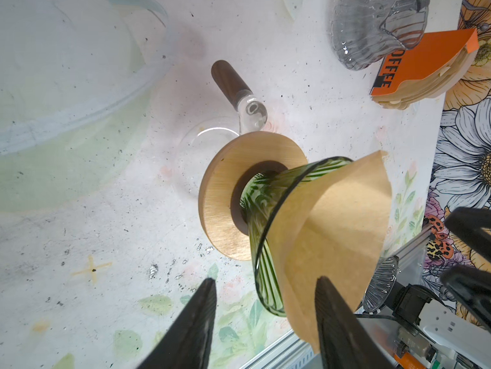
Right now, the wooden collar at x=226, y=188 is 3.0 in from the gripper tips.
